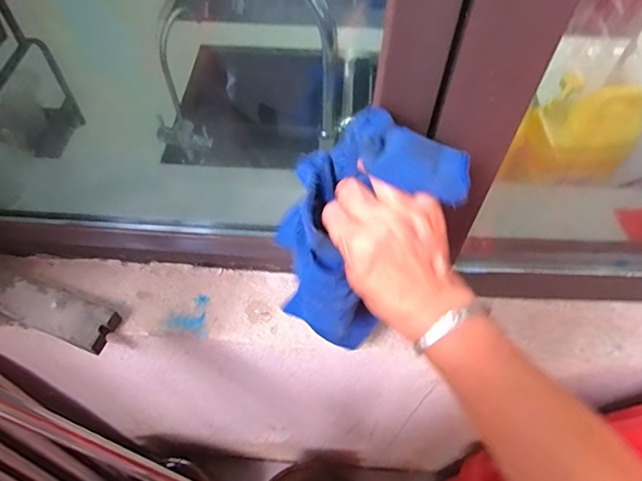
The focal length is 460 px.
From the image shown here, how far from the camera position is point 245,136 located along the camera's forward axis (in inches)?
38.06

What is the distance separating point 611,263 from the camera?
1.823ft

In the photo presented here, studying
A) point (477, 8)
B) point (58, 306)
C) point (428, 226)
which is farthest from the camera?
point (58, 306)

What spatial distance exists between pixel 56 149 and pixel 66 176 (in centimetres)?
20.8

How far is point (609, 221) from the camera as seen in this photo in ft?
2.037

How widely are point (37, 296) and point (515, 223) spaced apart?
2.011 feet

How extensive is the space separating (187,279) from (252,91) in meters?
0.484

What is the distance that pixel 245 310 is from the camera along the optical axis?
1.926 feet

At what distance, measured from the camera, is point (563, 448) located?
275mm

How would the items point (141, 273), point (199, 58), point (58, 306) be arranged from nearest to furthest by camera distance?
1. point (58, 306)
2. point (141, 273)
3. point (199, 58)

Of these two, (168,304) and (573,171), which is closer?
(168,304)

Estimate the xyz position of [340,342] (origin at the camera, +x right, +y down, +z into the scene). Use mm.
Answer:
(21, 112, 508)

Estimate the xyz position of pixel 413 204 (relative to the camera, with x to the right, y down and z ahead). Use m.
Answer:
(0.065, -0.025, 0.331)

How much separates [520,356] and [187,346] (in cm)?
42.1

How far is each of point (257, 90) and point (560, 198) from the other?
0.592 m

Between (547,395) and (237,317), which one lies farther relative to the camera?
(237,317)

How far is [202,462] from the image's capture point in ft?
3.821

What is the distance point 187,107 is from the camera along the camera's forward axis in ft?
3.185

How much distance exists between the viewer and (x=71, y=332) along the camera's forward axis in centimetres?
53.2

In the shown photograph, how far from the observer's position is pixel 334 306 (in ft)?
1.292

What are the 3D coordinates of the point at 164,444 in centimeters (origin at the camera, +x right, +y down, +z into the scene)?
(-37.7, 49.2, 110.8)

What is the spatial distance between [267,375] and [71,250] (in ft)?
1.059

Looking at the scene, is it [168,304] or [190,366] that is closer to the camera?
[168,304]
